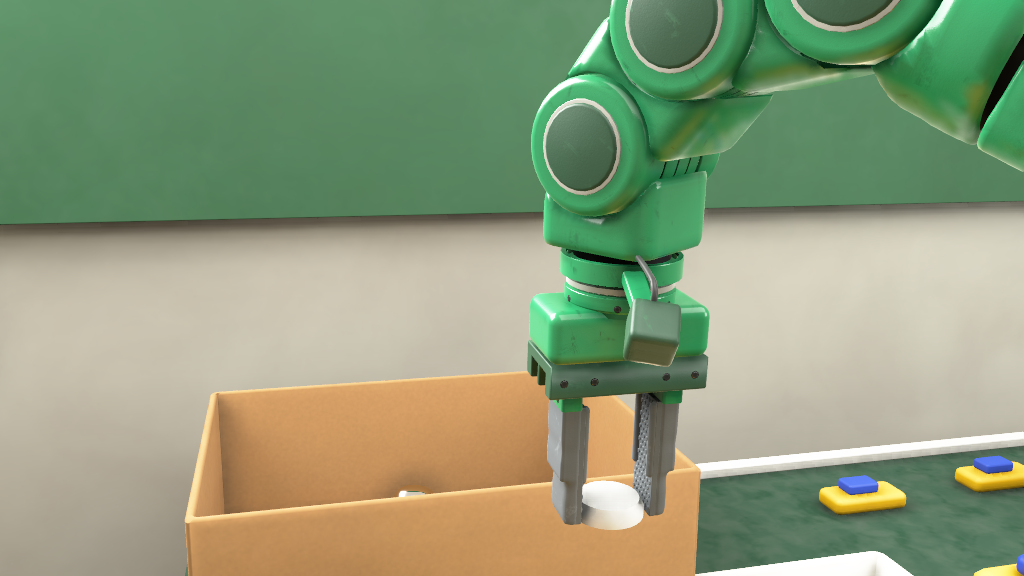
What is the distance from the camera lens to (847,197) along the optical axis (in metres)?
1.749

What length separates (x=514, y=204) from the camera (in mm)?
1585

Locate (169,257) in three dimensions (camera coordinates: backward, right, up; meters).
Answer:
(-1.497, -0.565, 0.050)

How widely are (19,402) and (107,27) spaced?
0.623m

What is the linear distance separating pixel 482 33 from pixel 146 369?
796 mm

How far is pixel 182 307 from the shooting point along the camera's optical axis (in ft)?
4.982

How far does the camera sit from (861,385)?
1.893 m

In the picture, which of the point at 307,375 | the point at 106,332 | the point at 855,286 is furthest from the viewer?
the point at 855,286

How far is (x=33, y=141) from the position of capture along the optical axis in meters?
1.376

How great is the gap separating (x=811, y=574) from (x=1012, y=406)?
1.101m

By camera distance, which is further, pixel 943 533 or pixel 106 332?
pixel 106 332

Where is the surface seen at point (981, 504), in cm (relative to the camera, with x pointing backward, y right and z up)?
(-149.1, 77.2, -35.6)

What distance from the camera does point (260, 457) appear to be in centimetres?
136.3

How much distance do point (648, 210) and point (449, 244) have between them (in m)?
1.162

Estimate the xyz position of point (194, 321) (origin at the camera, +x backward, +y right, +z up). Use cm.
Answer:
(-152.8, -53.5, -5.6)

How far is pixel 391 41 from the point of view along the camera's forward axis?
4.850 ft

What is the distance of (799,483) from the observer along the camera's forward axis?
1567 mm

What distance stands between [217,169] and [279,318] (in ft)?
0.905

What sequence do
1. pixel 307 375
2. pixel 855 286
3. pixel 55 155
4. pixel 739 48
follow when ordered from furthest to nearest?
pixel 855 286 → pixel 307 375 → pixel 55 155 → pixel 739 48

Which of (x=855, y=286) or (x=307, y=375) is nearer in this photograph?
(x=307, y=375)

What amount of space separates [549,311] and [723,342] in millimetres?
1352

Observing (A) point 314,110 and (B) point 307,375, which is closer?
(A) point 314,110

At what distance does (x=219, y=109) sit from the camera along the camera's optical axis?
1.433 meters
